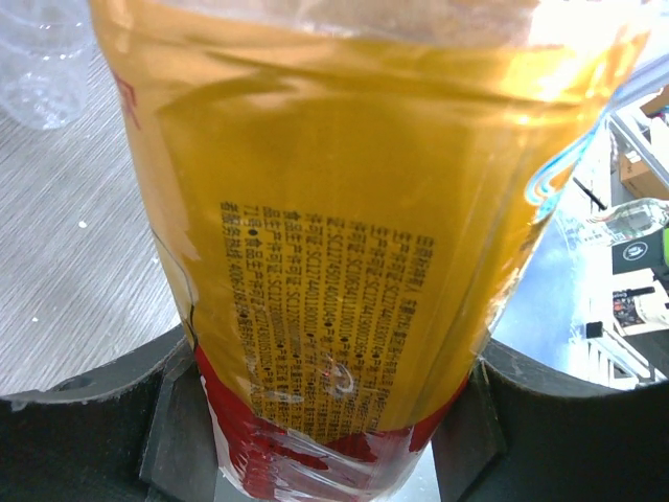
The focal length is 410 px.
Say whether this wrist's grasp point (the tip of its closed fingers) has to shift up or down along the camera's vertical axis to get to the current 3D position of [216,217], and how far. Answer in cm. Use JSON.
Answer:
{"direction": "up", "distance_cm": 2.3}

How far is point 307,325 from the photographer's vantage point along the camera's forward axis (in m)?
0.067

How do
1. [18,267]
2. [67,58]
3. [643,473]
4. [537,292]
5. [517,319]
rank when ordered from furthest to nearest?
[537,292] → [517,319] → [67,58] → [18,267] → [643,473]

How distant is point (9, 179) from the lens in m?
0.309

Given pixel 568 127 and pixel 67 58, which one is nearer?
pixel 568 127

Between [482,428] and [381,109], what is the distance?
6.4cm

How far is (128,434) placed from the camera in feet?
0.224

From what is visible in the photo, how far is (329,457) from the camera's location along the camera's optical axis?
0.320 feet

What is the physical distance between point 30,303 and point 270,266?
0.315 metres

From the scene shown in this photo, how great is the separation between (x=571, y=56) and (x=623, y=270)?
10.082 feet

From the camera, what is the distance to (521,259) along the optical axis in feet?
0.201

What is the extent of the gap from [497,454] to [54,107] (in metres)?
0.410

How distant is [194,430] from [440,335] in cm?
6.9

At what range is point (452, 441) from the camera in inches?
3.97

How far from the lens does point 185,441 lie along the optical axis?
0.310ft

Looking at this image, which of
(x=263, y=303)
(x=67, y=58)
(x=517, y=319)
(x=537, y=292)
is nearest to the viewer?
(x=263, y=303)

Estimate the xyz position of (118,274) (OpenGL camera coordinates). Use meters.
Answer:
(-0.176, -0.017, -0.331)

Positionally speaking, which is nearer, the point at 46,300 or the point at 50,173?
the point at 46,300

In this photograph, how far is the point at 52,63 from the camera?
1.153ft

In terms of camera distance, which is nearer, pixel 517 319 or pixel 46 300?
pixel 46 300

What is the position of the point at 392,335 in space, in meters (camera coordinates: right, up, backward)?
(0.009, -0.013, -0.067)

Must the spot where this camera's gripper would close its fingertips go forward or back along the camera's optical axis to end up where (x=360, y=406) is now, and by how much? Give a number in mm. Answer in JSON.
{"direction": "back", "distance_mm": 69}

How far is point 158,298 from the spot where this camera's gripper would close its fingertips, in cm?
24.3

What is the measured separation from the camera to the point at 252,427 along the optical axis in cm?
9.2

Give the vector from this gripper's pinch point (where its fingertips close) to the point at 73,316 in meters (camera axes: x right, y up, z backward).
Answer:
(-0.193, -0.029, -0.156)

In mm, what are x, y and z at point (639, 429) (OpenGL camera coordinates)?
(33, -19, -44)

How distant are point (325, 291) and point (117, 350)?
0.310m
